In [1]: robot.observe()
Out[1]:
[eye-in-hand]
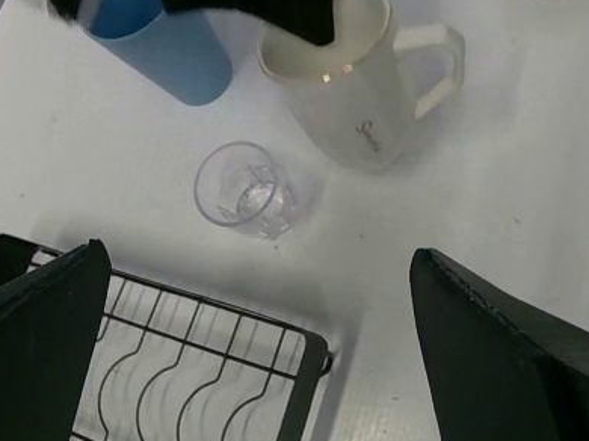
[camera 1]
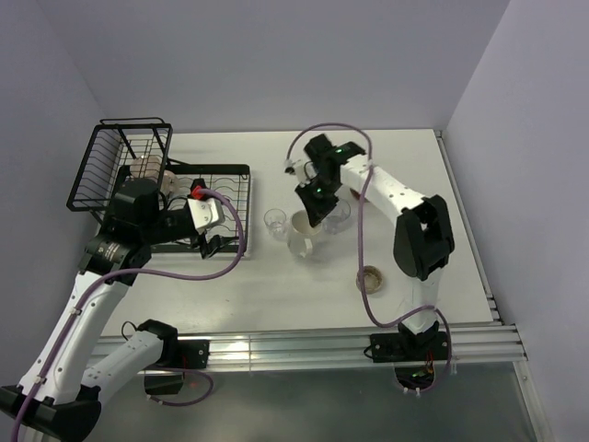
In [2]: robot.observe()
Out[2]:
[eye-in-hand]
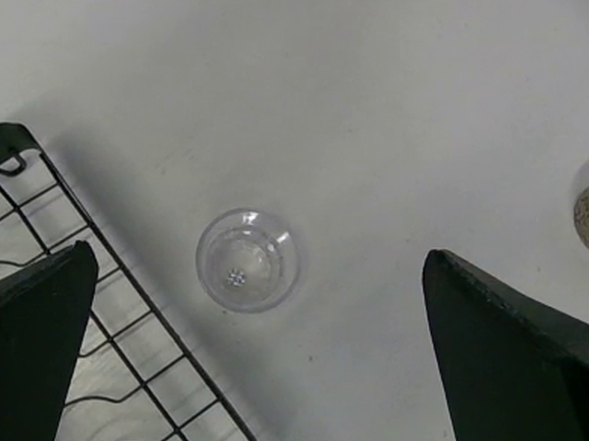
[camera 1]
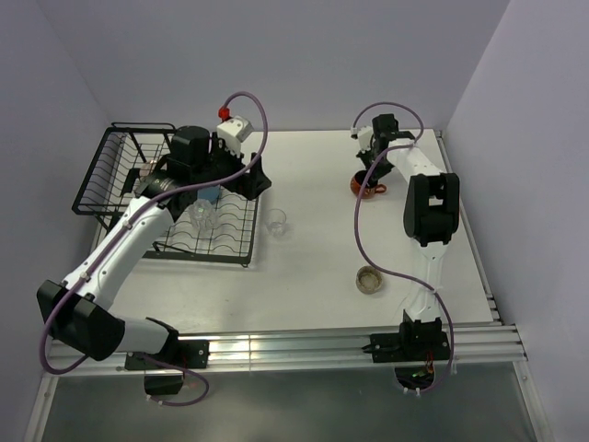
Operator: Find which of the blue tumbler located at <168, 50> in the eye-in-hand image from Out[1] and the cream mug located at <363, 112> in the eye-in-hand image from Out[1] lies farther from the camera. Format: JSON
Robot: {"result": "blue tumbler"}
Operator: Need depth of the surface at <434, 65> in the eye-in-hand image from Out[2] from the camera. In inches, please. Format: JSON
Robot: {"result_in": 19.1}
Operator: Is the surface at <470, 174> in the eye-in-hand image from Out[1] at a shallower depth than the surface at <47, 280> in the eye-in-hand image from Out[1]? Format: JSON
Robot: {"result": false}
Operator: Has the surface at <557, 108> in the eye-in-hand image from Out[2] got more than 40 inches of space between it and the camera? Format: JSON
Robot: {"result": false}
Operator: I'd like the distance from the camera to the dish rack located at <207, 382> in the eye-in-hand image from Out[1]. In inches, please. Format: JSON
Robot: {"result_in": 17.6}
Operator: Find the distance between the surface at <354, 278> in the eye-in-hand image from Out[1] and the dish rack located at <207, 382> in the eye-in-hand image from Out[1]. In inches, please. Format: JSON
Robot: {"result_in": 5.3}
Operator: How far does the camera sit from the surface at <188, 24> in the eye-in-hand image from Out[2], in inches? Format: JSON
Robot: {"result_in": 17.8}
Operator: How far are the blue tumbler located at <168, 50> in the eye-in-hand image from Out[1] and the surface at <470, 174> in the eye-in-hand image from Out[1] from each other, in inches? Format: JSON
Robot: {"result_in": 9.6}
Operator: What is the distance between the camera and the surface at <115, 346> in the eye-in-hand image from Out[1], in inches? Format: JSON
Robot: {"result_in": 18.9}
